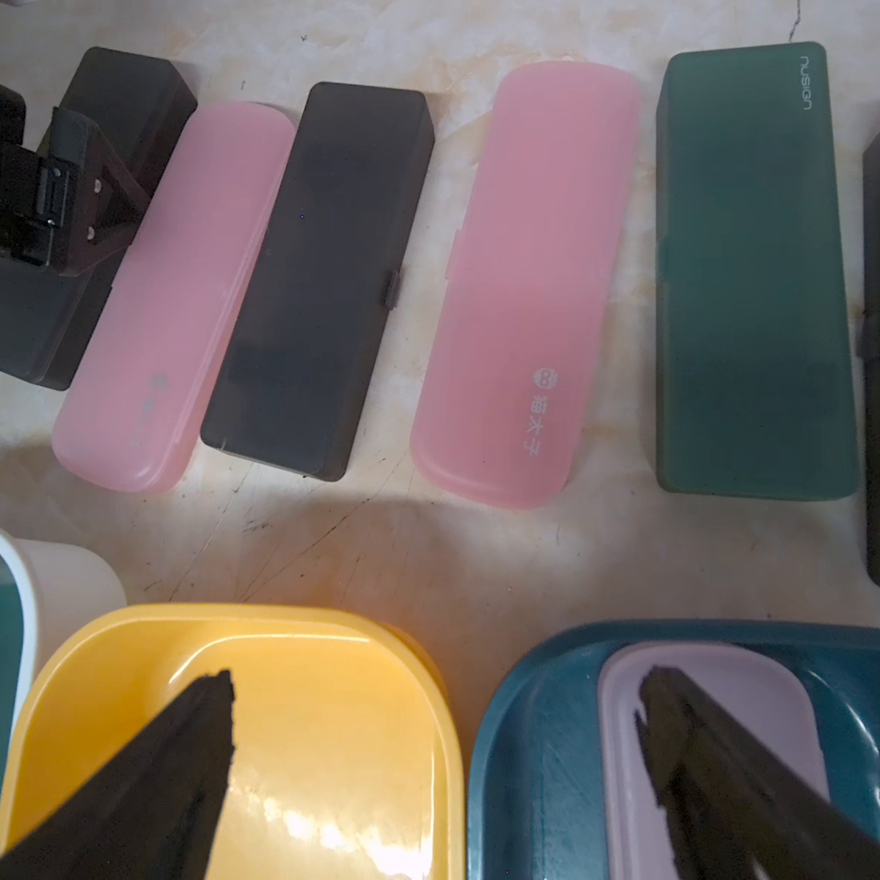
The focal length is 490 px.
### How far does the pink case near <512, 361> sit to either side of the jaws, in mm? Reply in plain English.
The side-to-side move that centers the gripper on the pink case near <512, 361> is 34 mm to the right.

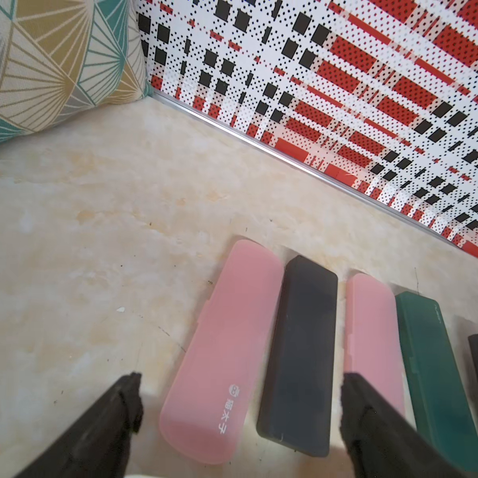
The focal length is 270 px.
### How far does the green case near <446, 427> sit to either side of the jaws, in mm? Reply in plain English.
The side-to-side move that centers the gripper on the green case near <446, 427> is 245 mm to the right.

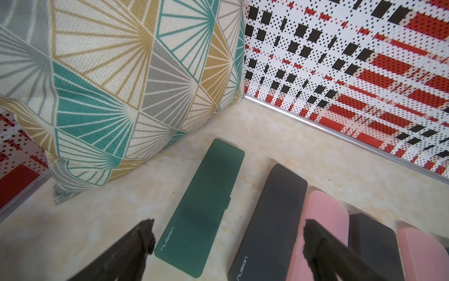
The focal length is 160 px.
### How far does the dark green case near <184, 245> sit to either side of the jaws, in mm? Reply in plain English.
The side-to-side move that centers the gripper on the dark green case near <184, 245> is 57 mm to the left.

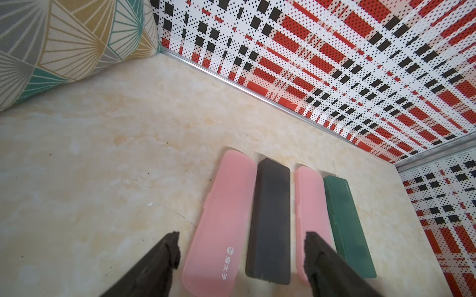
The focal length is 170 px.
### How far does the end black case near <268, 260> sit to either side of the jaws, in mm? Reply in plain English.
The side-to-side move that centers the gripper on the end black case near <268, 260> is 43 mm to the right.

